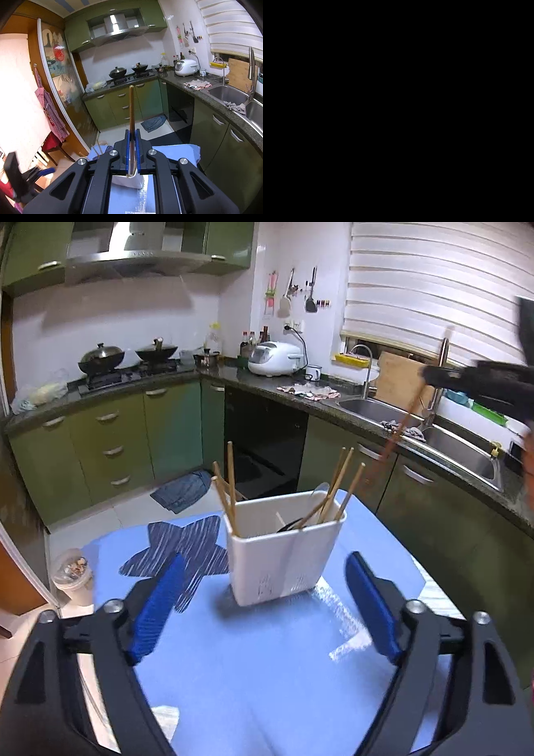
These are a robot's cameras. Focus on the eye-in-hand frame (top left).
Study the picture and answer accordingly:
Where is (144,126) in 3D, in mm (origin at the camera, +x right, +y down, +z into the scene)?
(237, 328, 1797)

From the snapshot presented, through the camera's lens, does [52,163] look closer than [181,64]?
No

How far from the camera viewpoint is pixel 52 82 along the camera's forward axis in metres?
0.851

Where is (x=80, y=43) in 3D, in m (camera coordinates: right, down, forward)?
(-0.838, -1.100, 1.282)

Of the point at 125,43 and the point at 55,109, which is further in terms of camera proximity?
the point at 125,43

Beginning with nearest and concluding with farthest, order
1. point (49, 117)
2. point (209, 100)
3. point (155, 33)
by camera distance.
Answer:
point (209, 100), point (49, 117), point (155, 33)

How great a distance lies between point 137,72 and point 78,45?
1167 mm

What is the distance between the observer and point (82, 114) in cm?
149.3

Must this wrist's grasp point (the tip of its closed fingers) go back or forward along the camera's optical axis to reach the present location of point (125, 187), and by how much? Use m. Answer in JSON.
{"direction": "forward", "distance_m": 0.205}

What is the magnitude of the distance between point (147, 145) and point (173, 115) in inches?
56.39

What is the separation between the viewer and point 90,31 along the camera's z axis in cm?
131.9

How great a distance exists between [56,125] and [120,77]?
1.288 m

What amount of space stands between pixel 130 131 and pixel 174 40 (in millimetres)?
1879

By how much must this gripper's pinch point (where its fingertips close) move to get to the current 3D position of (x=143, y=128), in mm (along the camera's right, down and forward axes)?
(222, 309, 1650)

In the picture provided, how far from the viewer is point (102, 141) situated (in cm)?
144.5

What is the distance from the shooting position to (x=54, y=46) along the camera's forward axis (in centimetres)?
89.1

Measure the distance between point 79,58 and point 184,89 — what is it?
6.441ft

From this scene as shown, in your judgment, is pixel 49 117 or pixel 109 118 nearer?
pixel 49 117

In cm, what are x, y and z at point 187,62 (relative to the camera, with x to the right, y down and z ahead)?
(73.5, -59.5, 106.1)

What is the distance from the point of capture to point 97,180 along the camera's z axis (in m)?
0.050

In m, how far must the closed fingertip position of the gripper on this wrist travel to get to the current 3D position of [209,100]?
0.715

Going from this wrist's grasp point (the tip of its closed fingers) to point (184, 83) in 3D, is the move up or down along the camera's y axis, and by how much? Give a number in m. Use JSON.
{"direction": "up", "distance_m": 0.298}

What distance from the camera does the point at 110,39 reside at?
148.8 cm

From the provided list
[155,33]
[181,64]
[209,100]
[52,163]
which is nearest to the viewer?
[209,100]

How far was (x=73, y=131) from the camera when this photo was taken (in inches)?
44.42

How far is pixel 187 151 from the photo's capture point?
1.334 ft

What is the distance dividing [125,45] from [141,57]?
412mm
